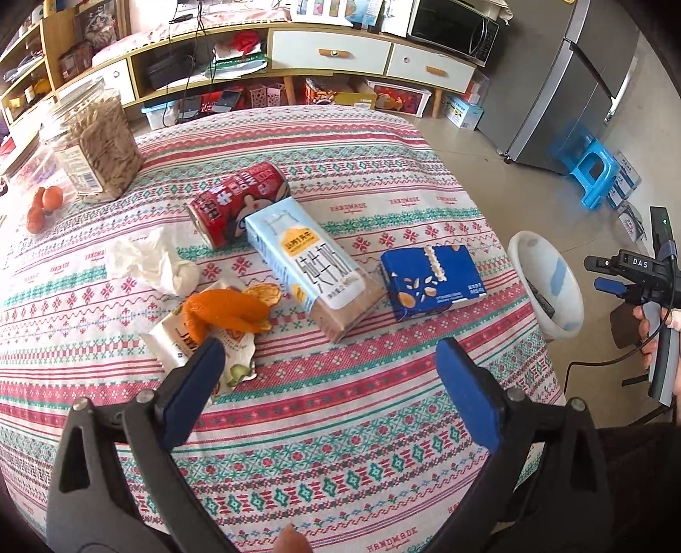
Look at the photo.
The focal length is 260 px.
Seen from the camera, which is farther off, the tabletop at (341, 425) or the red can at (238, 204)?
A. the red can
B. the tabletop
A
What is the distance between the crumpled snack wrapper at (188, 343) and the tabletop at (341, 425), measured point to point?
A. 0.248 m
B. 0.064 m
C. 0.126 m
C
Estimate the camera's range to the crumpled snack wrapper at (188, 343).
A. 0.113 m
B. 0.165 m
B
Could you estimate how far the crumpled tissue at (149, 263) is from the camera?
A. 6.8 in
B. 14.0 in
A
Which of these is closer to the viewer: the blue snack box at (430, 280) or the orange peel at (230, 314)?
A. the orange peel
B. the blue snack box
A
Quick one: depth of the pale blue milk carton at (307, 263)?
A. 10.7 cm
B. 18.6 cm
B
